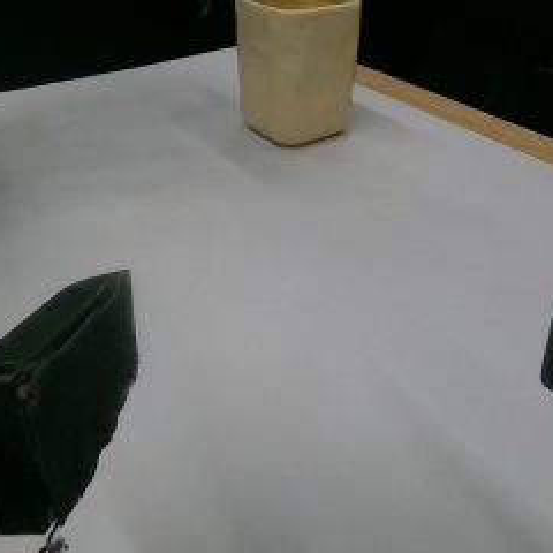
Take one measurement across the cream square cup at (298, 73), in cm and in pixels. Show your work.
True size ~ 9.5 cm
Edges: (240, 73), (353, 73)
Apparent size = 353 - 240 = 113 px
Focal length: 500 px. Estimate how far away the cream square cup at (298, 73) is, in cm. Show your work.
Distance from the camera = focal length * true size / apparent size = 500 * 9.5 / 113 = 42.0 cm
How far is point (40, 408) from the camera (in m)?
0.064
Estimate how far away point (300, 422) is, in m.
0.228
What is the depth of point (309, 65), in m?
0.390
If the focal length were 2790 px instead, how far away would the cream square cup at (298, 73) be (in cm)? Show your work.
Distance from the camera = focal length * true size / apparent size = 2790 * 9.5 / 113 = 234.6 cm
